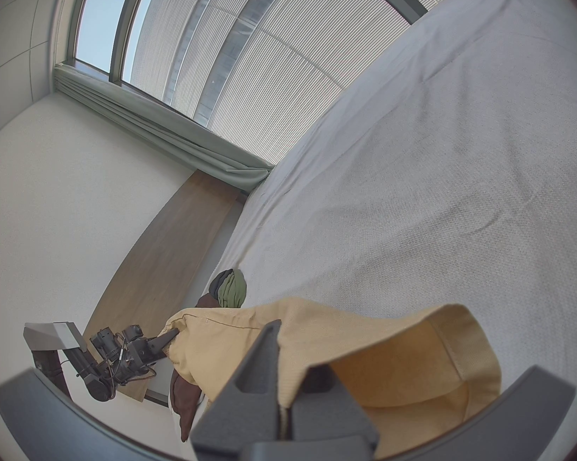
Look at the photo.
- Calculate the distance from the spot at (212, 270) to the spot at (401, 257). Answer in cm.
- That's roughly 106.9 centimeters.
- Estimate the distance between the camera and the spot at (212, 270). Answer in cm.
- That's 103.4 centimeters.
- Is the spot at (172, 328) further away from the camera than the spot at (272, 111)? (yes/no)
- No.
